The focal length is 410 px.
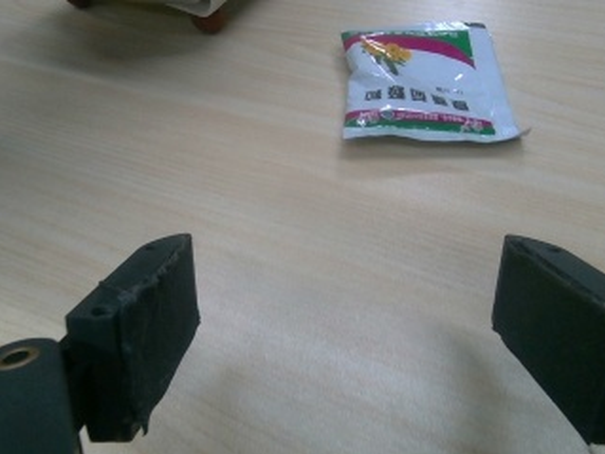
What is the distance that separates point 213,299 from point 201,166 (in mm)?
58

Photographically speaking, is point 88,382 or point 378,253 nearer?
point 88,382

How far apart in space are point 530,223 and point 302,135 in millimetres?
89

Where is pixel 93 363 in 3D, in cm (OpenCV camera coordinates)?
(-3.2, 2.1, 6.4)

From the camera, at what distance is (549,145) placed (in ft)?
0.52

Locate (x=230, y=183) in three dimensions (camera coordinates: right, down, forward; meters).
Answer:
(-0.027, -0.016, 0.153)

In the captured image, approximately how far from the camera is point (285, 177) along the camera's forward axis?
15.3cm

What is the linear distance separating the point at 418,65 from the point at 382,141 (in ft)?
0.14

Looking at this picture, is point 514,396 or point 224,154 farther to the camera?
point 224,154

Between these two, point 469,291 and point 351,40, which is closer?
point 469,291

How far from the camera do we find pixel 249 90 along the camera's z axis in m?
0.19

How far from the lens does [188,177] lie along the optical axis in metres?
0.16

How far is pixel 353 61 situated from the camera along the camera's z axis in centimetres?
17.7

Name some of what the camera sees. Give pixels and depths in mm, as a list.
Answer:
- loose sachet (421, 82): 170 mm

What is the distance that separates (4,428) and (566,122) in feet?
0.64

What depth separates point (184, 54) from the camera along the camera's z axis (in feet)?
0.68

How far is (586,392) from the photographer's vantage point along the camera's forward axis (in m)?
0.07

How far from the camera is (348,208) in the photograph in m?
0.14
